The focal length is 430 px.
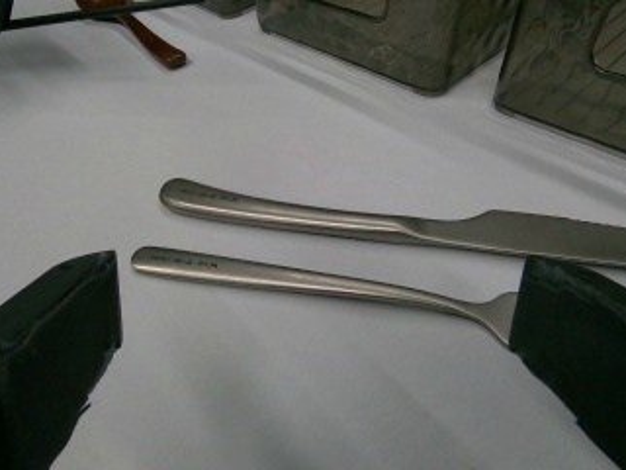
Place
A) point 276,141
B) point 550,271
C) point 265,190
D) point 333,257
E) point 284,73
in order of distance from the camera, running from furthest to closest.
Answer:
point 284,73 → point 276,141 → point 265,190 → point 333,257 → point 550,271

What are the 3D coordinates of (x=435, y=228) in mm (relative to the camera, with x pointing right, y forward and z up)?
(45, 164, 3)

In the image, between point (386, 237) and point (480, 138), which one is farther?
point (480, 138)

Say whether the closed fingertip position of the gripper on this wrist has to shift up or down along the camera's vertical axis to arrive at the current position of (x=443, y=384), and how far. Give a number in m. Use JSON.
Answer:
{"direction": "down", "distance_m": 0.036}

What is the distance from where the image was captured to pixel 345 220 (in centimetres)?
17.0

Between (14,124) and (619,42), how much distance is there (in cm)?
30.6

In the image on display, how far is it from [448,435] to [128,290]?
0.120 meters

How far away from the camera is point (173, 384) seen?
135 mm

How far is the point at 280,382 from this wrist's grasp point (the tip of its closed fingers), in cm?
4.3

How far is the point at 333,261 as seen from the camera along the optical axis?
16.0cm

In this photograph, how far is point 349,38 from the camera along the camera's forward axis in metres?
0.236

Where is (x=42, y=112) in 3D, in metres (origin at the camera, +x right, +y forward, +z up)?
(-0.169, 0.248, 0.077)

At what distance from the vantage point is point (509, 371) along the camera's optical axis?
130 millimetres

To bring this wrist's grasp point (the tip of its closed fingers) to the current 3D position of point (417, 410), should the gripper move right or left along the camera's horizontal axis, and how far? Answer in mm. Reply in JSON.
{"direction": "right", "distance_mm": 32}

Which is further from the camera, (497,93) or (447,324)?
(497,93)

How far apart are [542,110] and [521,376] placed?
0.128 m

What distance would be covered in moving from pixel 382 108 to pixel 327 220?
7.8 centimetres

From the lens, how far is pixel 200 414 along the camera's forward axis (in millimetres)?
128

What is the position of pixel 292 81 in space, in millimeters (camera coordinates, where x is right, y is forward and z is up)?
(-12, 240, 87)

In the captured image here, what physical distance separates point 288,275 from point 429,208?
0.062 metres

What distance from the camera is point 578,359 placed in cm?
8.1

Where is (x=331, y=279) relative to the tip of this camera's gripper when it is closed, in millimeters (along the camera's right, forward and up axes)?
(9, 40, -7)

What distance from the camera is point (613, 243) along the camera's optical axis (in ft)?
0.496

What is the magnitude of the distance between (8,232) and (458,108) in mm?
221

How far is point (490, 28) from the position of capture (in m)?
0.226

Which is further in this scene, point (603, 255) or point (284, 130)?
point (284, 130)

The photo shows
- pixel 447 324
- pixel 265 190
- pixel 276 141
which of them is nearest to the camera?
pixel 447 324
